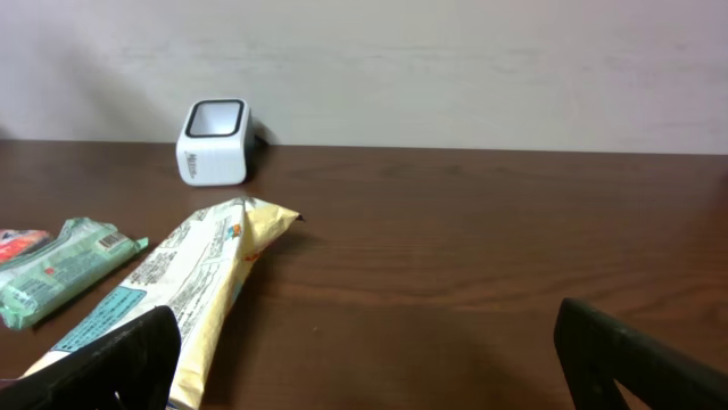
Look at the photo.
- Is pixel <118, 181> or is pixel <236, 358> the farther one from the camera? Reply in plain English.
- pixel <118, 181>
